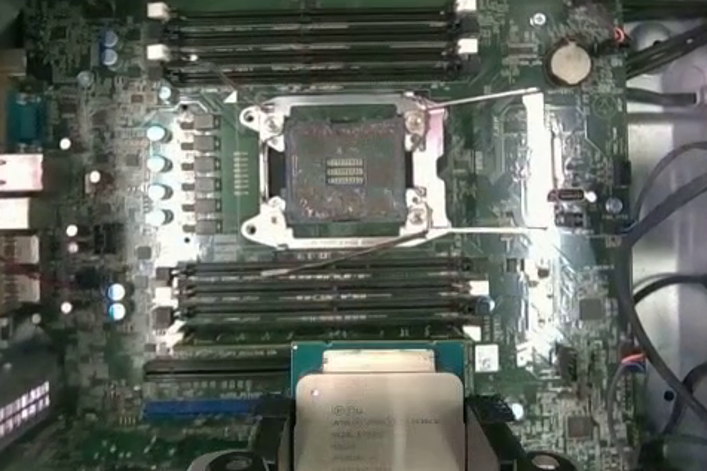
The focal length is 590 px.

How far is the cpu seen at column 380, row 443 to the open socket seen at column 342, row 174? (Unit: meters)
Approx. 0.164 m.

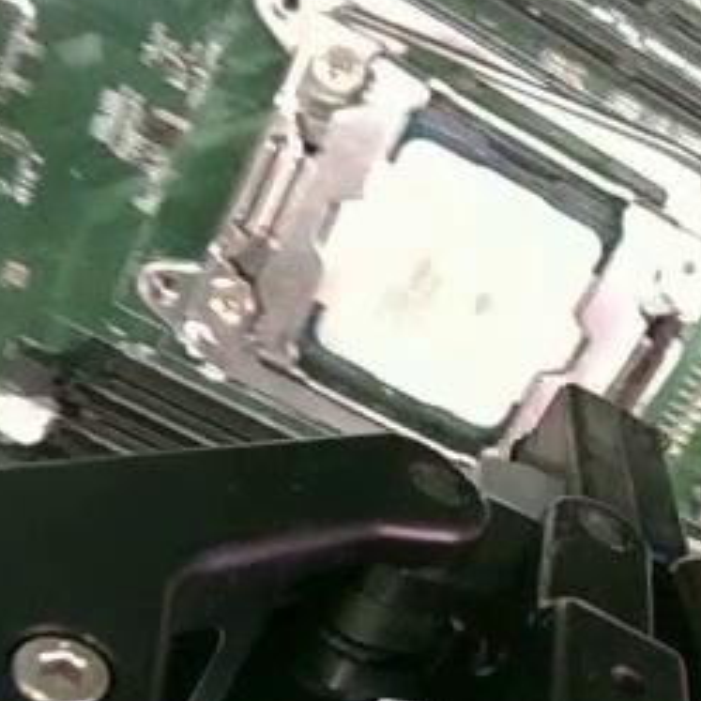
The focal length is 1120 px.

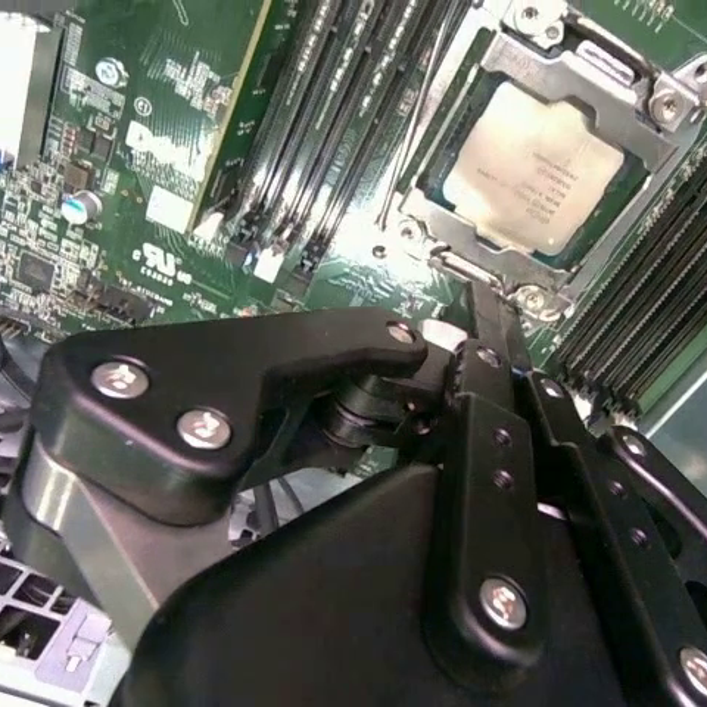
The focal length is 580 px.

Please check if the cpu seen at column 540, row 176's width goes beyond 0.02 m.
Yes.

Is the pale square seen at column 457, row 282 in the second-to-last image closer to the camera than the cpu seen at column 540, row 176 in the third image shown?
No.

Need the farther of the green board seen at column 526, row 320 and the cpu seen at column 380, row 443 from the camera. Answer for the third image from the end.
The green board.

